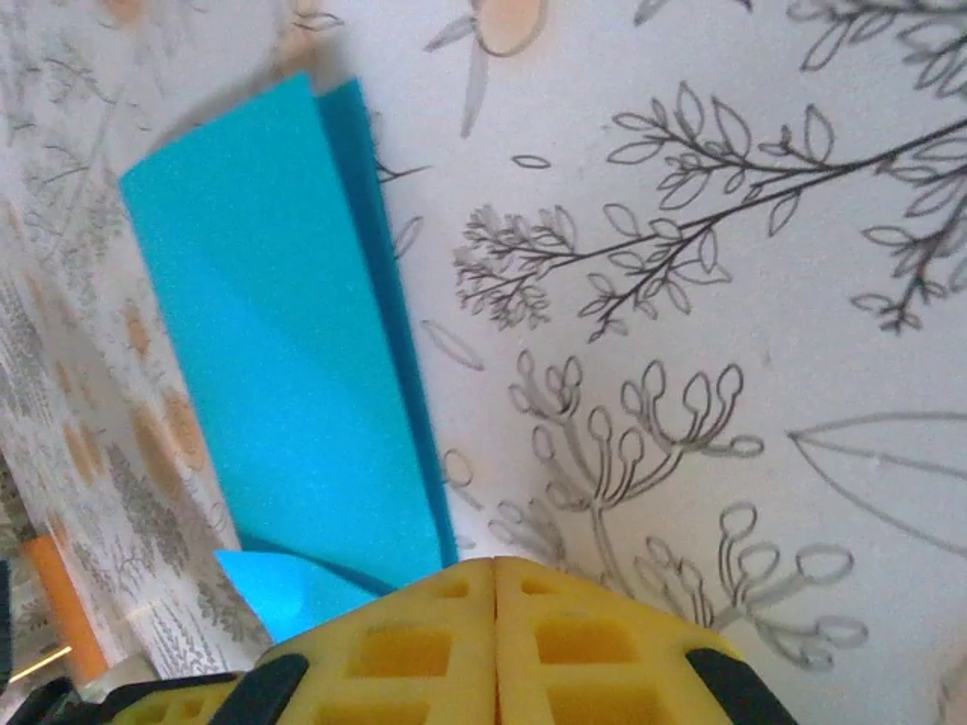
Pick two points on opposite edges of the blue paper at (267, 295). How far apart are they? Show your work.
Physical span ≈ 10.1 cm
Edge pixels: (211, 123), (357, 568)
Apparent span = √((357 − 211)² + (568 − 123)²) = 468 px
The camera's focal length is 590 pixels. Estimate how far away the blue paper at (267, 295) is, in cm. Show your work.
Depth = focal length × physical span / apparent span = 590 × 10.1 / 468 = 12.7 cm
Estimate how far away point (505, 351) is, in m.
0.089
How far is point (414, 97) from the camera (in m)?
0.086
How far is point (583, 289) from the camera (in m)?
0.076
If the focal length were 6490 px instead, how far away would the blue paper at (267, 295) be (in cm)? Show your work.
Depth = focal length × physical span / apparent span = 6490 × 10.1 / 468 = 140.1 cm
